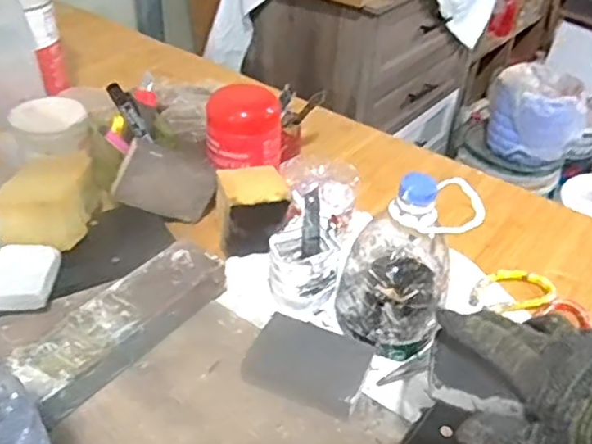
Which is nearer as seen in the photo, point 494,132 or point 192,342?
point 192,342

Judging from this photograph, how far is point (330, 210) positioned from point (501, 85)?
1.33 m

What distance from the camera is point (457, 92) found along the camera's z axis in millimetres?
1991

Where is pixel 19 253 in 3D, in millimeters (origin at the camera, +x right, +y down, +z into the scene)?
(-263, 30, 597)

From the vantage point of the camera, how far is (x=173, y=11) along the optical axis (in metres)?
1.56

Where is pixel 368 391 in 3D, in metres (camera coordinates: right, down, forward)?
(0.065, 0.151, 0.548)

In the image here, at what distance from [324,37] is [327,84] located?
13.1cm

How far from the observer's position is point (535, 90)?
1.76 metres

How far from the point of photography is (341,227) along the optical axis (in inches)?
26.69

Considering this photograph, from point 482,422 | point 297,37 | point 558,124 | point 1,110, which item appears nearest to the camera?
point 482,422

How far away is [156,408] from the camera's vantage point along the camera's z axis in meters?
0.51

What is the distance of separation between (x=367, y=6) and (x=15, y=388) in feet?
3.92

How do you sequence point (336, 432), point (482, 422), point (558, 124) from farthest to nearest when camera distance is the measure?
point (558, 124)
point (336, 432)
point (482, 422)

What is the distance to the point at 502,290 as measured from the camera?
0.66 meters

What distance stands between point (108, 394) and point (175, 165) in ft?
0.86

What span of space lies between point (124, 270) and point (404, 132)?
51.50 inches

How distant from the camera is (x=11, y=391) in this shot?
1.129 ft

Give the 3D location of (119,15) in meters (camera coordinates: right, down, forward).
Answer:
(-0.409, -0.480, 1.451)

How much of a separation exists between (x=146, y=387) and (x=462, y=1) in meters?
1.51

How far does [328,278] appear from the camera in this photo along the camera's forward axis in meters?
0.61

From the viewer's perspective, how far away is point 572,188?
176.4 centimetres

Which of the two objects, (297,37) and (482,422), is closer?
(482,422)
